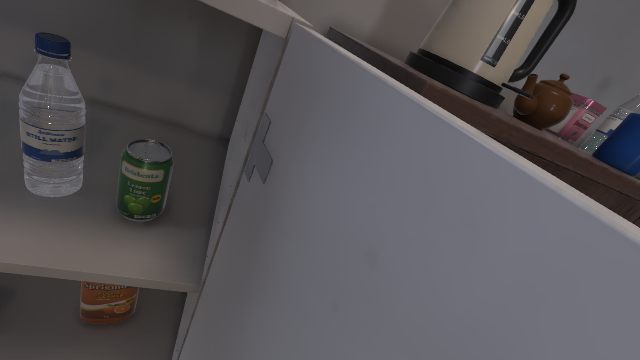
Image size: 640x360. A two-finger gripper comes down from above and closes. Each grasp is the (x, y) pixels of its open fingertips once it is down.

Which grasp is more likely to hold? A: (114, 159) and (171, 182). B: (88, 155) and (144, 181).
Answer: A

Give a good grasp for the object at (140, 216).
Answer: [[110, 162], [180, 172]]

